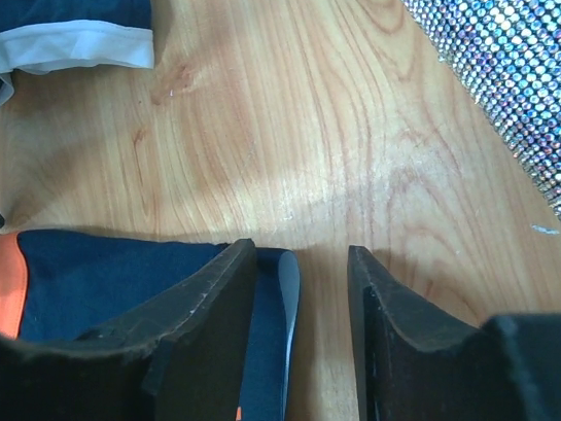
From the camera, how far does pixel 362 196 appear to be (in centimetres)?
15.5

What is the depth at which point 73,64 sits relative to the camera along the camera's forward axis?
213 millimetres

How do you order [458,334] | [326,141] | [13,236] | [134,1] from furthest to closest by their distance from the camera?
[13,236], [134,1], [326,141], [458,334]

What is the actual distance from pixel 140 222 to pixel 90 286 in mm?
38

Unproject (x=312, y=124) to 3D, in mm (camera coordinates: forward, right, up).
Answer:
(166, 12, 33)

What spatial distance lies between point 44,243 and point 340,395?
16.5 cm

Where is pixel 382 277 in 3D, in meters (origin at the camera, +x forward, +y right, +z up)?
(0.107, 0.025, -0.016)

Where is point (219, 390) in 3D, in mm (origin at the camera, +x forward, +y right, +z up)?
(98, -13, -39)

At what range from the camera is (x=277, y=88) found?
0.17 meters

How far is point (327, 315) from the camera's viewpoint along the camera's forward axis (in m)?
0.16

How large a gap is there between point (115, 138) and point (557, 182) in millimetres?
191

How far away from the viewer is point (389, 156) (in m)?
0.15

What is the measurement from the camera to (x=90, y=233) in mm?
226

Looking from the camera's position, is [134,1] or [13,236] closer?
[134,1]

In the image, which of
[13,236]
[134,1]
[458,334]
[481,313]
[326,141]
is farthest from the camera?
[13,236]

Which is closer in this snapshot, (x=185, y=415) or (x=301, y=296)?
(x=185, y=415)

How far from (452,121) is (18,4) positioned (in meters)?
0.20

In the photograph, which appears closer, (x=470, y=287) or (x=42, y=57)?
(x=470, y=287)

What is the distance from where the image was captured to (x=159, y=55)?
0.21m

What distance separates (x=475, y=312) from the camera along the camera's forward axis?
134 mm

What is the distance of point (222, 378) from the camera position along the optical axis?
10.1cm

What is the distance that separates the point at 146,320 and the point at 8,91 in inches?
9.05

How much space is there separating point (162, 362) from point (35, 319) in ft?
0.66
